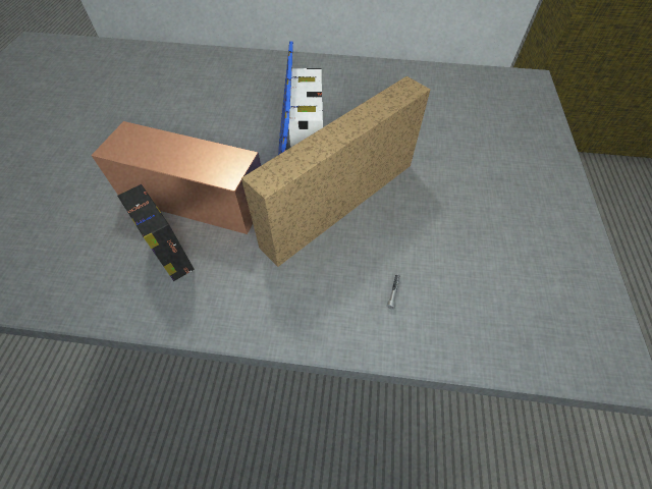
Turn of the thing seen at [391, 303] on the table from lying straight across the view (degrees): 73
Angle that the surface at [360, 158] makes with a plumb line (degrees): 0
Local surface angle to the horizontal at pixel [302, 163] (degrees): 0
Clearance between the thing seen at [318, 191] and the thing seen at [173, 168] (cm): 3
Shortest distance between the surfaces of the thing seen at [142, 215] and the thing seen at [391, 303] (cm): 22
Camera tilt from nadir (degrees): 34
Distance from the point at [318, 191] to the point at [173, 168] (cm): 16
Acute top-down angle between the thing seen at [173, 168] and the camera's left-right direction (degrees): 18
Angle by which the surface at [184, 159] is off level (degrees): 0
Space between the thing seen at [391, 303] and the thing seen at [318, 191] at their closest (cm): 10
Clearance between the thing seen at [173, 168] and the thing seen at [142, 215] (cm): 3
